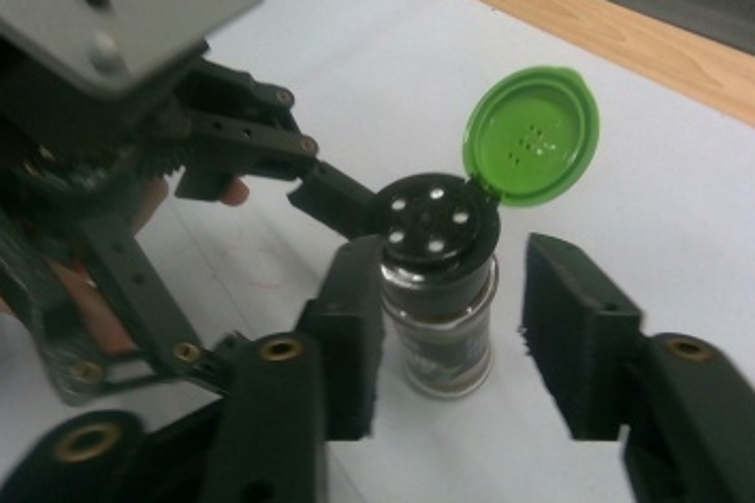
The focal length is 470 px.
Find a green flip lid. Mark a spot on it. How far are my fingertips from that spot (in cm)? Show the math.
Where the fingertips would meet: at (449, 273), depth ≈ 11.2 cm
Green flip lid: at (532, 135), depth ≈ 13.1 cm
Forward = object depth − fingertip depth = 13.1 − 11.2 = 1.9 cm
Right of the fingertips ≈ 2.5 cm
Down from the fingertips ≈ -3.8 cm
Total distance = √(forward² + right² + down²) = √(1.9² + 2.5² + (-3.8)²) = 4.9 cm
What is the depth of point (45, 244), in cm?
12.0
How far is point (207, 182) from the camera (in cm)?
17.2
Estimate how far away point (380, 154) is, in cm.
30.2
